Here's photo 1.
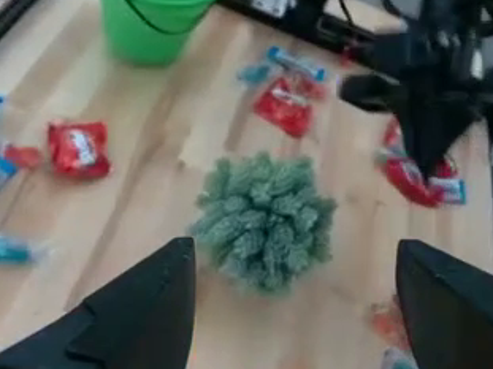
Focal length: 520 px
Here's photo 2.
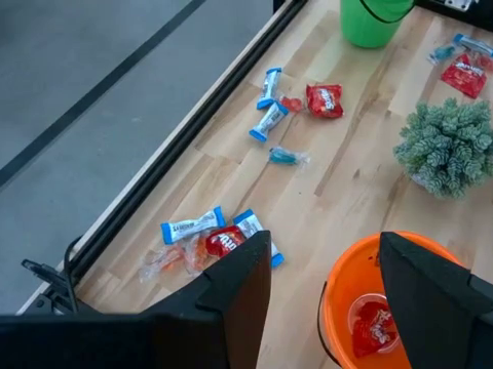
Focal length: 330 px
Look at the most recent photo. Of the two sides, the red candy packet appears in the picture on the right.
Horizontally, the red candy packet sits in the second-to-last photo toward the left.
